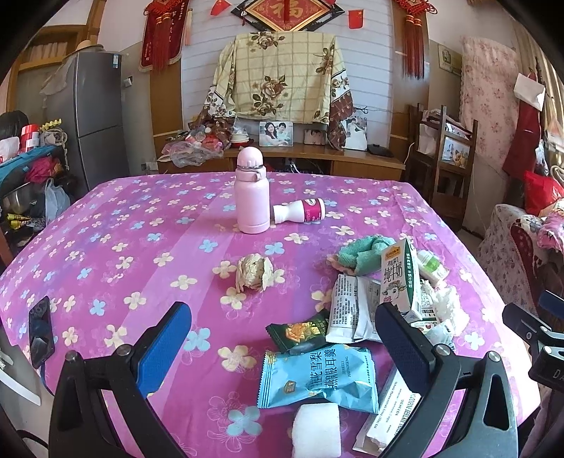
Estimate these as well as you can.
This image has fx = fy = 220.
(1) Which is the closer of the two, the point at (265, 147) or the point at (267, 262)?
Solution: Should be the point at (267, 262).
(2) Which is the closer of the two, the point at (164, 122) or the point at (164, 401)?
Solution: Should be the point at (164, 401).
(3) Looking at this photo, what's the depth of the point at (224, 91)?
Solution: Roughly 4.1 feet.
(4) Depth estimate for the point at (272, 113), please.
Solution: The camera is 4.7 feet from the point at (272, 113).
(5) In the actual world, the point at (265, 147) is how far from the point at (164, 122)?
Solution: Approximately 3.3 feet.
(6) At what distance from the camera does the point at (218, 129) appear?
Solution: Looks like 4.5 feet.
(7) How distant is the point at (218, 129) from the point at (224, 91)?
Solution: approx 1.0 feet
